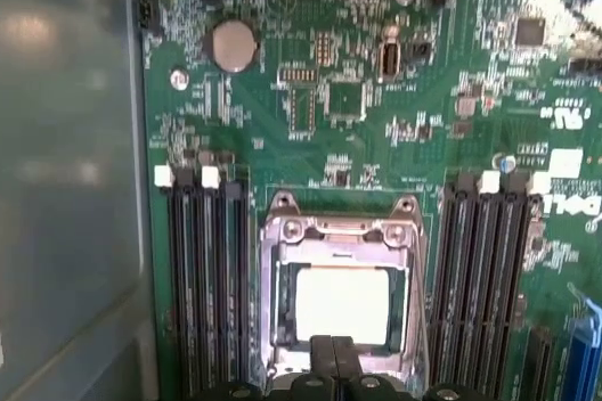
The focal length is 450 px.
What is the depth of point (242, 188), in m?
0.19
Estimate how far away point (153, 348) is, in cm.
22.8
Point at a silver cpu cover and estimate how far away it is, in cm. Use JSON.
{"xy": [341, 275], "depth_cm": 20.2}
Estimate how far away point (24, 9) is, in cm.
12.1
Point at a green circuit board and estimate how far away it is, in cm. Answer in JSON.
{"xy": [495, 89], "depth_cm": 18.7}
